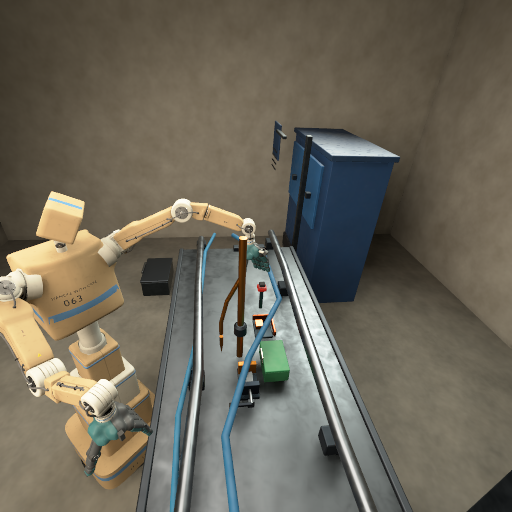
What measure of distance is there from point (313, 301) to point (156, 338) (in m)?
1.550

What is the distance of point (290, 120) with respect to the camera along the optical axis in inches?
146.99

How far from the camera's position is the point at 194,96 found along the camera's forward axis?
3462mm

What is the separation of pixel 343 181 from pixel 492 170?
1721 mm

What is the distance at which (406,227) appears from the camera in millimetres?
4413

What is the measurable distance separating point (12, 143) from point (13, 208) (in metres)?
0.856

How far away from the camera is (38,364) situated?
3.389 ft

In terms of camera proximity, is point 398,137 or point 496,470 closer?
point 496,470

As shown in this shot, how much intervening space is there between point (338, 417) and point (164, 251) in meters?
3.306

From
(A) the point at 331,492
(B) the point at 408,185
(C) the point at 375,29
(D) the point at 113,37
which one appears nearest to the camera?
(A) the point at 331,492

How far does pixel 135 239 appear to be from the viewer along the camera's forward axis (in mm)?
1404

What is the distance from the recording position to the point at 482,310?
3186 mm

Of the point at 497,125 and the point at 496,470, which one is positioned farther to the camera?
the point at 497,125

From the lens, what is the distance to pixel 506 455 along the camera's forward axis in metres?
2.059

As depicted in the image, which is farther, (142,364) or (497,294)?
(497,294)

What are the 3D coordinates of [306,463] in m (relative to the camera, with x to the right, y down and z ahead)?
(0.211, 0.868, 1.253)

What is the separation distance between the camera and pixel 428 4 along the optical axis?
3276mm

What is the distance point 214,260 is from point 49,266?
141.8cm

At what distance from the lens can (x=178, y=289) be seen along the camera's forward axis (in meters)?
2.171

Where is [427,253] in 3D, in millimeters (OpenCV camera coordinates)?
(2285, -33, 3990)

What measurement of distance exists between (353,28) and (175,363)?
3.833 metres

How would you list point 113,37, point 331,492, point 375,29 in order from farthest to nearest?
point 375,29 > point 113,37 > point 331,492

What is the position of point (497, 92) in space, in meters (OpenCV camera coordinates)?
(2.384, -1.614, 2.956)
